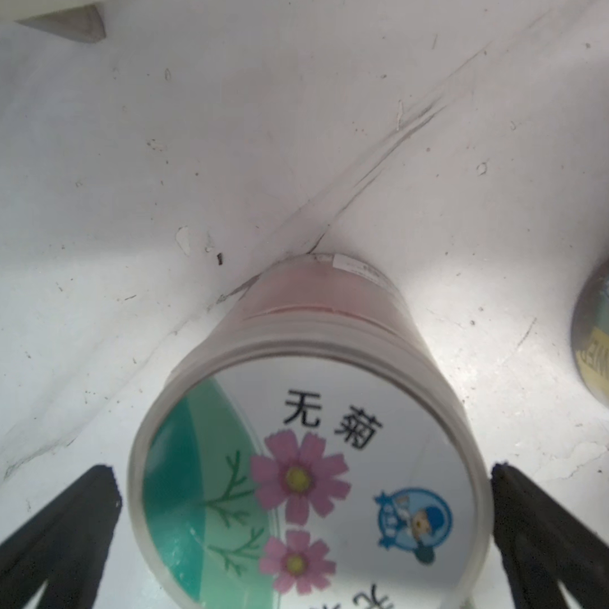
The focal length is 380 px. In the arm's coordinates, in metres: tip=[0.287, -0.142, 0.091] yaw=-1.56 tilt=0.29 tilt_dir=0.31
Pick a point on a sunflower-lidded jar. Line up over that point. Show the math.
Sunflower-lidded jar: at (310, 489)
Going straight down, the gripper lands at: (307, 487)
Offset right in the image ≈ 0.002 m
Offset up in the image ≈ 0.009 m
Image right, in the arm's axes = (cos(yaw), sin(yaw)) = (cos(-1.56), sin(-1.56)) = (0.011, -1.000)
Image up, in the arm's axes = (-sin(yaw), cos(yaw)) = (1.000, 0.011)
Move = offset right × image right + offset up × image up = 0.002 × (0.011, -1.000) + 0.009 × (1.000, 0.011) = (0.009, -0.002) m
Goal = tip + move = (0.287, -0.142) + (0.009, -0.002) = (0.296, -0.144) m
Distance to move = √(0.009² + (-0.002)²) = 0.009 m
Lined up before moving (within 0.02 m)? 0.009 < 0.02, so yes
